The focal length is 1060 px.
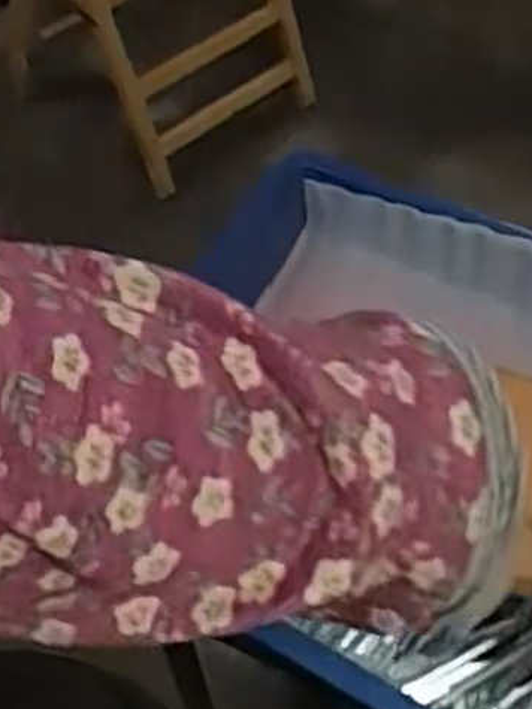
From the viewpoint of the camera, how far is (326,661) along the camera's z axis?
495 millimetres

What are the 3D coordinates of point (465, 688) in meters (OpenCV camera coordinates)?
(0.092, 0.154, 0.507)

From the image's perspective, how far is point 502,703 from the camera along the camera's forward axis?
0.50 metres

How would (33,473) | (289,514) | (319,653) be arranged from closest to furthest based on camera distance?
(33,473), (289,514), (319,653)

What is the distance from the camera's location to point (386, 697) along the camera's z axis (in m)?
0.48

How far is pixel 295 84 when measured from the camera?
1.71m

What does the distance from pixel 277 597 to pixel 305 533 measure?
1.7cm

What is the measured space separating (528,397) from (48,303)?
0.13 metres

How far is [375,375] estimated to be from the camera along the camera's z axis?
25.3cm

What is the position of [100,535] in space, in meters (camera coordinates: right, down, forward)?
(-0.035, 0.038, 0.229)

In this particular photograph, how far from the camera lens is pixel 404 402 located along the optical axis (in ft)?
0.83

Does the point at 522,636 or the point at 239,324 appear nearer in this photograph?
the point at 239,324

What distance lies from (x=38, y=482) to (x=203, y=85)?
5.324ft

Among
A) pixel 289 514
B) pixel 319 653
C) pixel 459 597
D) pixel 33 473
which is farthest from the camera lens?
pixel 319 653

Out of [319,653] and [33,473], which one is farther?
[319,653]

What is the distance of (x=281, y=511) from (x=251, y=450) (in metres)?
0.02

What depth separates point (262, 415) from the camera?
0.24 metres

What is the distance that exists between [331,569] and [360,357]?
0.05 metres

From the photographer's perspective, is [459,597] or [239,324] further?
[459,597]

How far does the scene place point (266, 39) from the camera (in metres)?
1.68

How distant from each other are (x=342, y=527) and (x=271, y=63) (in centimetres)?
153.6

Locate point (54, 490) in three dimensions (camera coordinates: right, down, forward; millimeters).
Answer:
(-43, 27, 219)

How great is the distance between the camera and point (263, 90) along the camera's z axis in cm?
174.0
